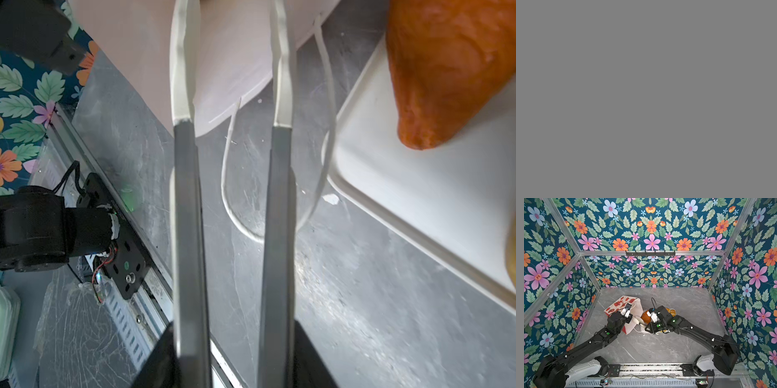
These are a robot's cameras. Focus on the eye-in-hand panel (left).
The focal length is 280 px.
Gripper-to-orange-brown loaf at x=463, y=40 alignment offset, please.
Answer:
13.0 centimeters right; 7.9 centimeters up
From fingertips to the white tray at x=421, y=174, what's the distance?
Answer:
18.5 centimeters
Along the direction of approach, how far does the orange-brown loaf at x=463, y=40 lie ahead of the tips?
Answer:
10.7 centimeters
